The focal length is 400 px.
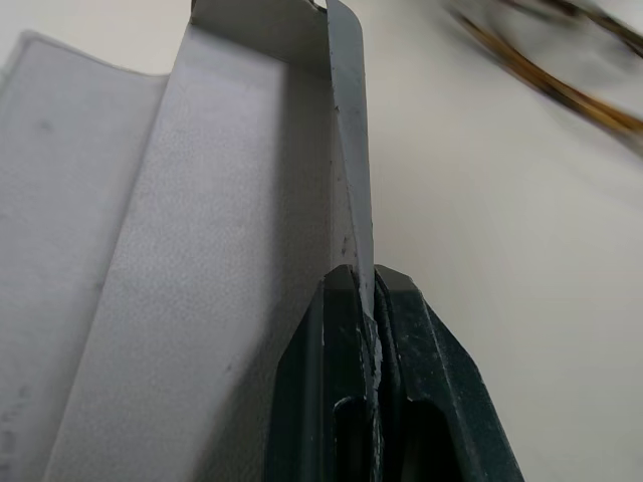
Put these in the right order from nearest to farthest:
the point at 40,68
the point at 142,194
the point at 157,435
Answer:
1. the point at 157,435
2. the point at 142,194
3. the point at 40,68

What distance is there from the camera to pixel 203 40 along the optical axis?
145 mm

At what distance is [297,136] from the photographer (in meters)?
0.129

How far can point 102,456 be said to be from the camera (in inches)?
2.99

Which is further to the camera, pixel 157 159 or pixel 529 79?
pixel 529 79

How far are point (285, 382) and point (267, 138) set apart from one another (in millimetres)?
86

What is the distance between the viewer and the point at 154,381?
0.083 m

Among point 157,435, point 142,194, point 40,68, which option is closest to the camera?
point 157,435

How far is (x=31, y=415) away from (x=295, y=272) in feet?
0.210

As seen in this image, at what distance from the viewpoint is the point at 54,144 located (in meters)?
0.136

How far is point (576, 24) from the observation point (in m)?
0.183

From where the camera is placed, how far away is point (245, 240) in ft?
0.348

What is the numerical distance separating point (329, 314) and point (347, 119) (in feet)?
0.169

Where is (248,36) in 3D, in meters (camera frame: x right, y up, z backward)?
(-0.026, 0.074, -0.141)

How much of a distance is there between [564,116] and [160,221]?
0.157 metres

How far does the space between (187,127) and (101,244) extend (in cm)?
4.6

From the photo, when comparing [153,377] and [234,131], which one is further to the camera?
[234,131]

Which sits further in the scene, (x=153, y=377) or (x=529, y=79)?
(x=529, y=79)

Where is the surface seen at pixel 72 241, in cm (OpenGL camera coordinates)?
(-6.9, 0.0, -10.9)

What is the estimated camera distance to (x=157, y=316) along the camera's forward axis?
91 mm

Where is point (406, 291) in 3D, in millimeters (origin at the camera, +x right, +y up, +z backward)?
(16, -9, -73)

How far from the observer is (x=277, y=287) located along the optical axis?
0.324ft
